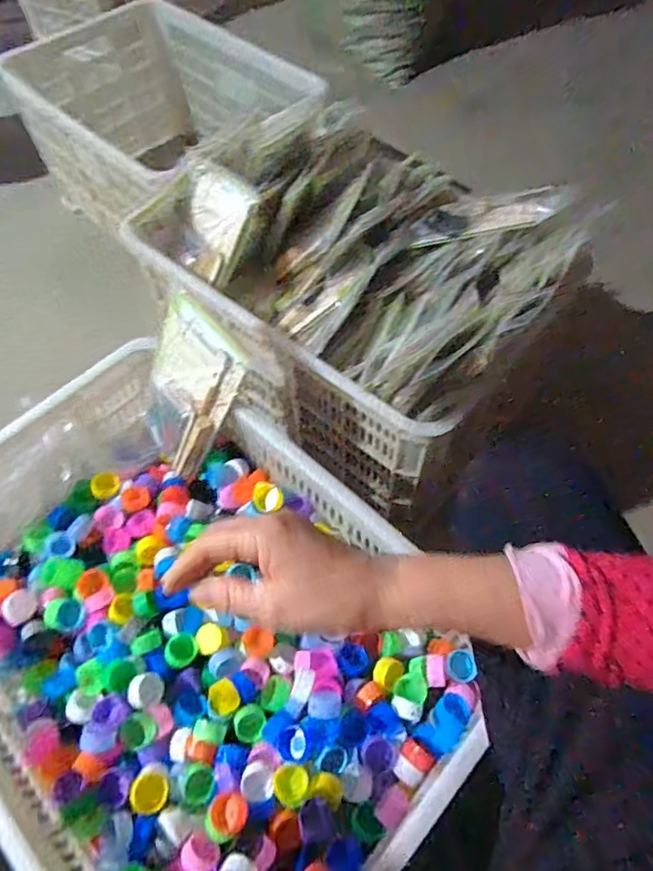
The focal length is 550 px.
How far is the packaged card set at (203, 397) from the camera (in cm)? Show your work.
Edges: (212, 317), (174, 471)
True size ≈ 19.8 cm
Size in pixels = √((212 − 174)² + (471 − 317)²) = 159 px
Depth = focal length × true size ÷ size in pixels = 550 × 19.8 ÷ 159 = 68.5 cm
